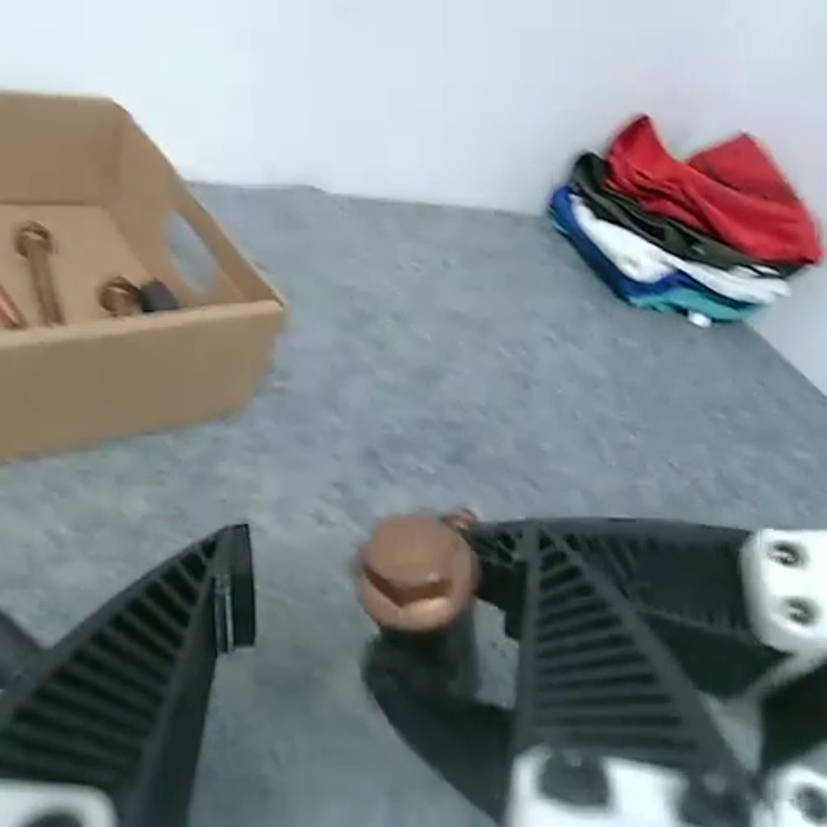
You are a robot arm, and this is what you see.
[request] How wide is the copper bolt, for grasping purposes?
[reply] 0.021 m
